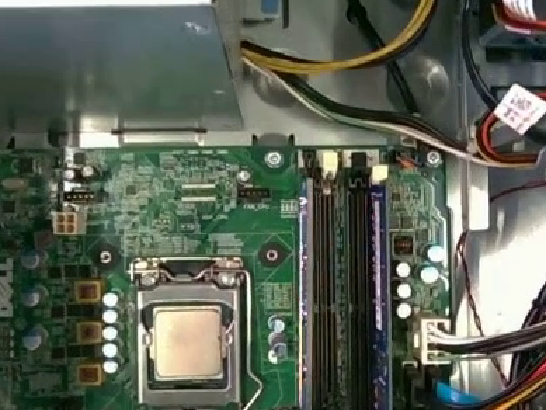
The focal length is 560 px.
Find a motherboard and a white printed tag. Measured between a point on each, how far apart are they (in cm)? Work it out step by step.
Motherboard: pixel (142, 306), depth ≈ 24.6 cm
White printed tag: pixel (520, 110), depth ≈ 18.3 cm
Difference across the image ≈ 15.9 cm
Depth difference = 24.6 − 18.3 = 6.3 cm
Total distance = √(difference across the image² + depth difference²) = √(15.9² + 6.3²) = 17.1 cm
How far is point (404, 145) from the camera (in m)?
0.254
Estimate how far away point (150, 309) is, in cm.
24.7
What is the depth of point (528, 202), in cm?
27.0
